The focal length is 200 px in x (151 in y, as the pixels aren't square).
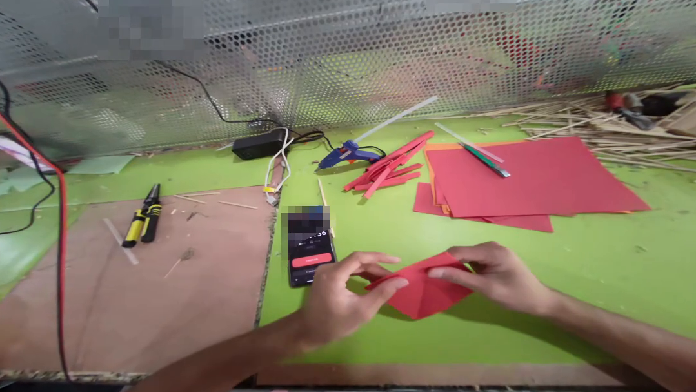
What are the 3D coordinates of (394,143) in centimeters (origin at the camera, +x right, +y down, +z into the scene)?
(11.3, -17.0, 49.1)

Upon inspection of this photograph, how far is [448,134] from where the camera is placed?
492mm

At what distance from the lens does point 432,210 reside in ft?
1.245

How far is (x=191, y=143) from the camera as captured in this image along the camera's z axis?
60.0 centimetres

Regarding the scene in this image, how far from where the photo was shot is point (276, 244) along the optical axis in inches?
14.76

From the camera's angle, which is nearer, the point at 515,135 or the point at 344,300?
the point at 344,300

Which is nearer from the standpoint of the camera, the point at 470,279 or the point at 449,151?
the point at 470,279

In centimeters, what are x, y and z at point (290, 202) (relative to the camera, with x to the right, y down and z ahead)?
(-11.9, 1.7, 41.5)

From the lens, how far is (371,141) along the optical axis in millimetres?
505

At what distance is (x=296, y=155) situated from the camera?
50.0 cm

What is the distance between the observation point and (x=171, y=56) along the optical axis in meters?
1.678

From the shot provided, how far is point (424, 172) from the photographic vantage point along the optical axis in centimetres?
43.1

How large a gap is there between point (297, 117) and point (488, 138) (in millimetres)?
2440

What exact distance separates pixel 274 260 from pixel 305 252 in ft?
0.191

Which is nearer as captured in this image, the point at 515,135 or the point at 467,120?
the point at 515,135

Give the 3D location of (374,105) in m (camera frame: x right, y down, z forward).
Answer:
(0.285, -1.313, 2.156)

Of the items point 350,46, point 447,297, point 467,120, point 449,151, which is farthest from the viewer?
point 350,46

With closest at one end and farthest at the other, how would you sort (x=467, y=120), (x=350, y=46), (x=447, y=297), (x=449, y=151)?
1. (x=447, y=297)
2. (x=449, y=151)
3. (x=467, y=120)
4. (x=350, y=46)

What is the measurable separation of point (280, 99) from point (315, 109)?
0.412 metres

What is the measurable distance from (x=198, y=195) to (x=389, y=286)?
1.616 feet

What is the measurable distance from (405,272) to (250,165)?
0.476 m

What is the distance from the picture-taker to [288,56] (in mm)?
1679

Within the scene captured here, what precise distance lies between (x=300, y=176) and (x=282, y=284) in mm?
272
